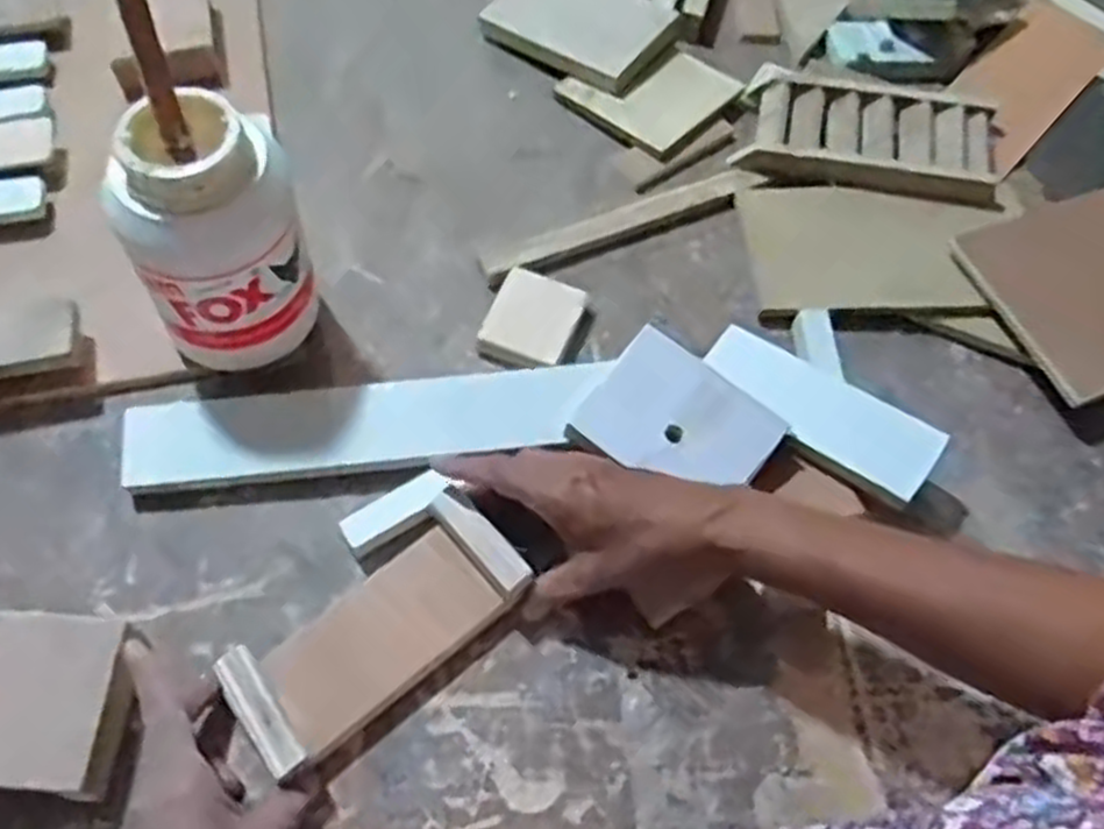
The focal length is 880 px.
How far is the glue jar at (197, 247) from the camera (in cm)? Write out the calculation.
Endpoints: (177, 87), (243, 370)
True span ≈ 16.7 cm
Apparent span = √((243 - 177)² + (370 - 87)²) = 291 px
Distance = focal length · true span / apparent span = 880 · 16.7 / 291 = 50.5 cm
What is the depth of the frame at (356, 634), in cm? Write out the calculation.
Endpoints: (243, 732), (501, 531)
True span ≈ 17.5 cm
Apparent span = √((501 - 243)² + (732 - 531)²) = 327 px
Distance = focal length · true span / apparent span = 880 · 17.5 / 327 = 47.1 cm
